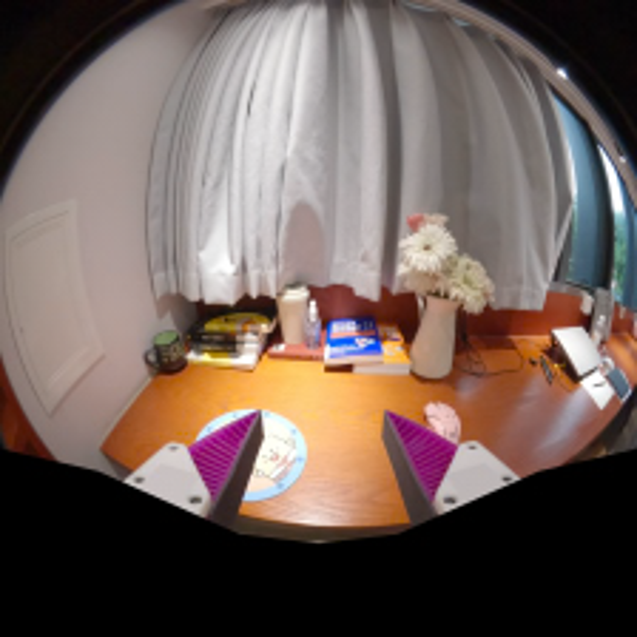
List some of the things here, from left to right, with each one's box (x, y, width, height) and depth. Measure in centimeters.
1. dark green mug: [145, 330, 43, 43], 56.4 cm
2. round blue placemat: [196, 410, 111, 90], 39.2 cm
3. orange book: [267, 330, 57, 31], 68.7 cm
4. white container: [276, 284, 34, 60], 64.3 cm
5. clear plastic bottle: [304, 299, 17, 51], 64.7 cm
6. blue book: [324, 316, 60, 51], 65.2 cm
7. orange book: [353, 321, 57, 54], 61.5 cm
8. white flower: [398, 222, 60, 54], 45.2 cm
9. white flower: [398, 267, 40, 29], 49.2 cm
10. white vase: [410, 296, 51, 82], 56.3 cm
11. pink cloth: [424, 404, 37, 40], 40.9 cm
12. white flower: [438, 256, 57, 57], 44.8 cm

